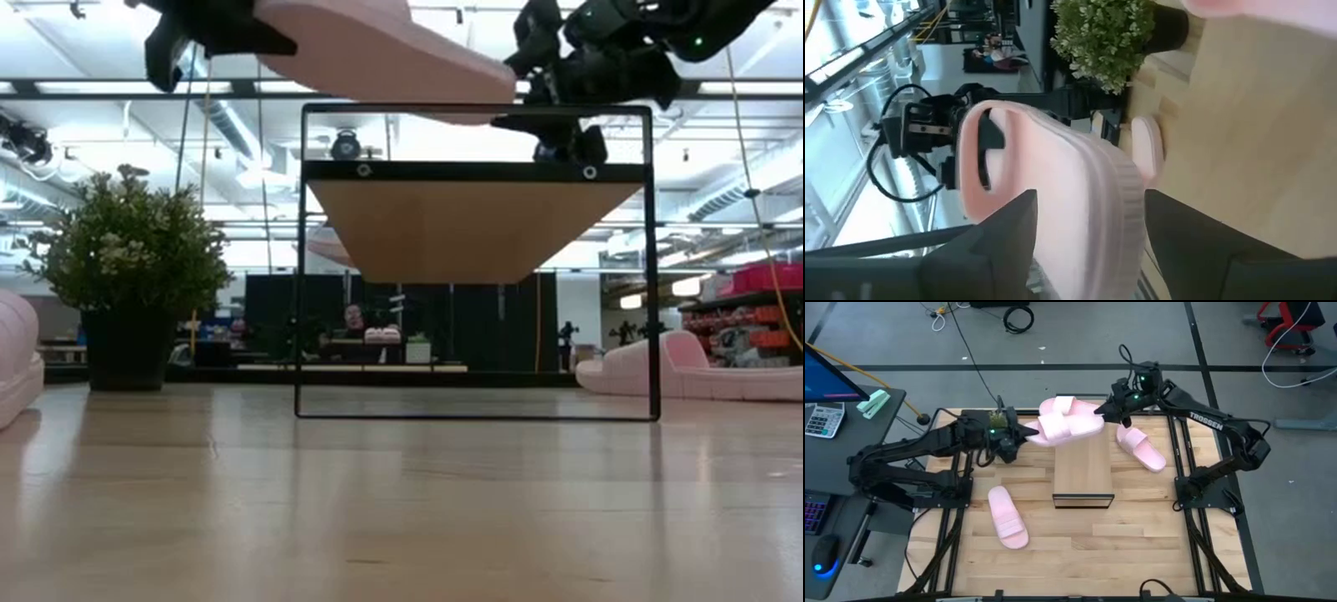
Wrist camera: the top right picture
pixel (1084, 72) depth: 42.4 cm
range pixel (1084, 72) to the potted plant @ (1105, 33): 6.9 cm
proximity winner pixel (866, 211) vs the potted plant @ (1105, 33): the potted plant @ (1105, 33)
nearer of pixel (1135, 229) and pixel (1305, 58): pixel (1135, 229)
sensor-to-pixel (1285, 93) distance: 17.7 cm
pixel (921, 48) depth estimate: 508.1 cm
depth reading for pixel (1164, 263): 8.9 cm
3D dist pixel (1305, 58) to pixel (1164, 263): 16.6 cm
